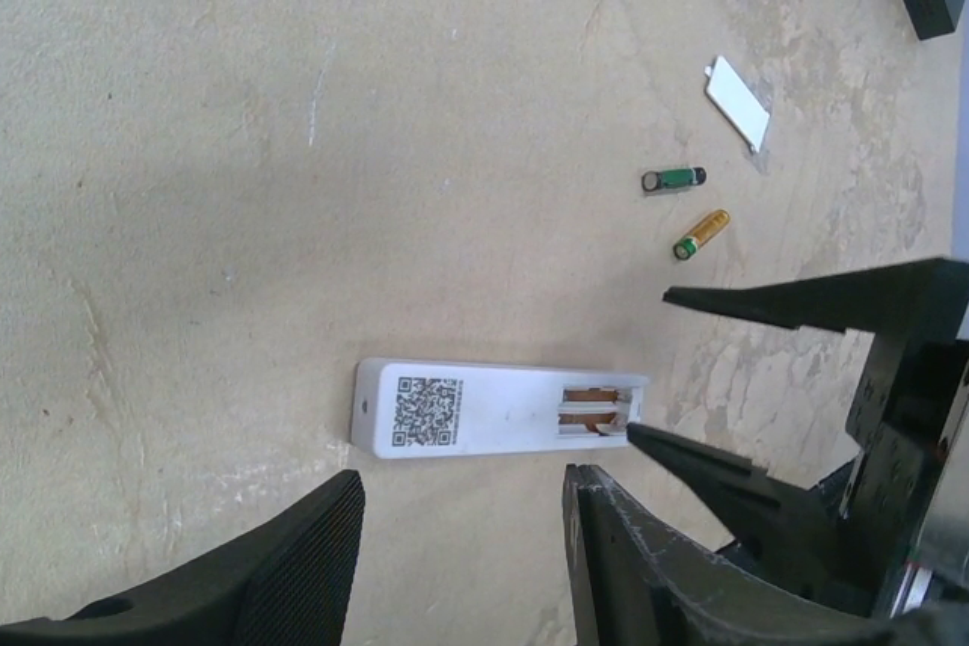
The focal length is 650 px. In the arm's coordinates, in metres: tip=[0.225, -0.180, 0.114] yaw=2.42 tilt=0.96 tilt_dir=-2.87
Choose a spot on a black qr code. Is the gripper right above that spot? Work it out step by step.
Black qr code: at (427, 403)
Spot straight below the gripper: (298, 414)
Offset right in the image ≈ 0.041 m
Offset up in the image ≈ 0.003 m
Image right, in the arm's axes = (cos(yaw), sin(yaw)) = (cos(2.42), sin(2.42)) = (-0.751, 0.661)
Image up, in the arm's axes = (-sin(yaw), cos(yaw)) = (-0.661, -0.751)
Move = offset right × image right + offset up × image up = 0.041 × (-0.751, 0.661) + 0.003 × (-0.661, -0.751) = (-0.033, 0.025) m
New position = tip + move = (0.225, -0.180) + (-0.033, 0.025) = (0.192, -0.155) m
Distance to move = √((-0.033)² + 0.025²) = 0.041 m
Lined up (within 0.02 m)? 0.041 ≥ 0.02, so no
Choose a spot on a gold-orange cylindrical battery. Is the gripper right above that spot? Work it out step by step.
Gold-orange cylindrical battery: at (716, 219)
Spot straight below the gripper: (298, 414)
Offset right in the image ≈ 0.237 m
Offset up in the image ≈ 0.088 m
Image right, in the arm's axes = (cos(yaw), sin(yaw)) = (cos(2.42), sin(2.42)) = (-0.751, 0.661)
Image up, in the arm's axes = (-sin(yaw), cos(yaw)) = (-0.661, -0.751)
Move = offset right × image right + offset up × image up = 0.237 × (-0.751, 0.661) + 0.088 × (-0.661, -0.751) = (-0.236, 0.091) m
New position = tip + move = (0.225, -0.180) + (-0.236, 0.091) = (-0.011, -0.089) m
Distance to move = √((-0.236)² + 0.091²) = 0.253 m
Lined up (within 0.02 m)? 0.253 ≥ 0.02, so no
